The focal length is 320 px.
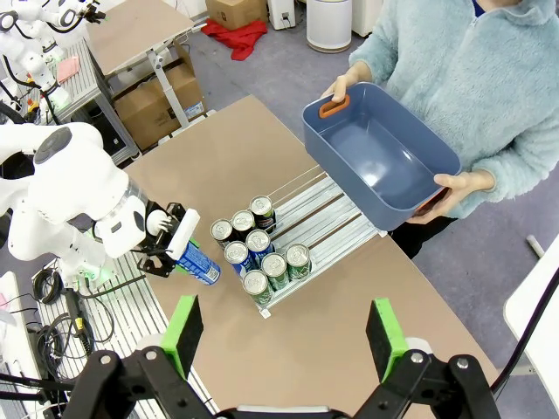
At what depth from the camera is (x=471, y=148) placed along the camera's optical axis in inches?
21.89

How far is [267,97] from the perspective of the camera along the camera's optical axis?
2.29m

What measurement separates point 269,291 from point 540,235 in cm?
202.4

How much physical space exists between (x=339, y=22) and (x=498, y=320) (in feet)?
7.94

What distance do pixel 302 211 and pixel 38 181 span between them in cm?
63.7

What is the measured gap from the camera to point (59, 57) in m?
1.79

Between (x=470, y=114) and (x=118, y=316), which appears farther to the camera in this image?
(x=118, y=316)

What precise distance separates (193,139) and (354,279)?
2.231ft

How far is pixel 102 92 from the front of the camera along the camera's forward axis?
1616 mm

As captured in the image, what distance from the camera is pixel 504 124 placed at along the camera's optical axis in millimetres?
460

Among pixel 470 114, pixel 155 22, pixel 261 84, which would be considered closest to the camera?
pixel 470 114

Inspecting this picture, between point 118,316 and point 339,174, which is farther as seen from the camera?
point 118,316

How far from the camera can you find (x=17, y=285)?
36.69 inches

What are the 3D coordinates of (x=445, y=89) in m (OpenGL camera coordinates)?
(0.330, 0.252, -0.522)

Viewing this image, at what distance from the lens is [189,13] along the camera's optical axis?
2.96 metres

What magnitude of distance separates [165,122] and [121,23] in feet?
2.74

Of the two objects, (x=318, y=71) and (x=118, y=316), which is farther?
(x=318, y=71)

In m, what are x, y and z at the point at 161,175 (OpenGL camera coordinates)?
(-0.375, 0.132, -0.951)

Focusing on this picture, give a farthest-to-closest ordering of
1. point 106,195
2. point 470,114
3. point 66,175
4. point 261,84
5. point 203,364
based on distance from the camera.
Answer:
point 261,84
point 203,364
point 470,114
point 106,195
point 66,175

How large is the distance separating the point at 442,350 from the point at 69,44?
10.078ft

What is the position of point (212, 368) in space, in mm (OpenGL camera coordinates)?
(-158, -364, -683)

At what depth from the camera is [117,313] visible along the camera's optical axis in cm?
89.9

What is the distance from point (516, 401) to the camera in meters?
1.16
